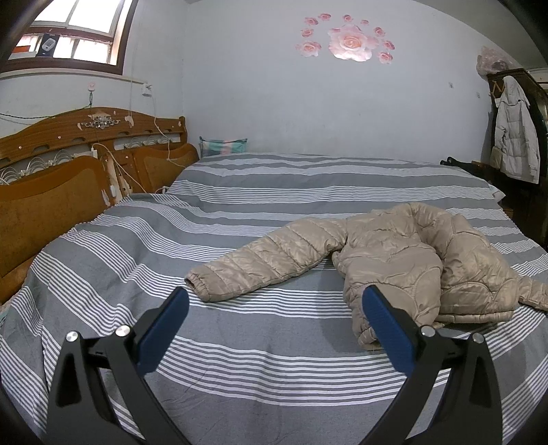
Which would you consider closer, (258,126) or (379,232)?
(379,232)

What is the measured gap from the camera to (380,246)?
0.362 metres

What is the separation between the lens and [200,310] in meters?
0.365

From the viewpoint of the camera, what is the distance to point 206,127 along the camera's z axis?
1.617m

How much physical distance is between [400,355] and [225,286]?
0.385 metres

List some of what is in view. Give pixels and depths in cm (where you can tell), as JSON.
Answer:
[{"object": "beige quilted puffer jacket", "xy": [393, 259], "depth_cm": 29.7}, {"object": "wooden headboard", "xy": [51, 164]}]

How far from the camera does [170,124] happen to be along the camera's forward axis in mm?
1429

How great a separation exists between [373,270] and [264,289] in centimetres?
24.0

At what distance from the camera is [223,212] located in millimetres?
983

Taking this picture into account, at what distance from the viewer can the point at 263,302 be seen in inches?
15.37

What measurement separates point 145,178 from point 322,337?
122.8 cm

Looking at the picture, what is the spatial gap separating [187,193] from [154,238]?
0.457m

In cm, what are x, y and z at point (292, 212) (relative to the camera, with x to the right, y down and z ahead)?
(7.7, -5.5, 93.0)

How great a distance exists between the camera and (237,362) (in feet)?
0.832

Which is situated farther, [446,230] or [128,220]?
[128,220]

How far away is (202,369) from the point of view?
23.6cm

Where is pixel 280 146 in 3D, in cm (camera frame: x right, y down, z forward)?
(4.4, -62.1, 159.8)

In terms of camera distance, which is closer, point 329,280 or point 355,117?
point 329,280
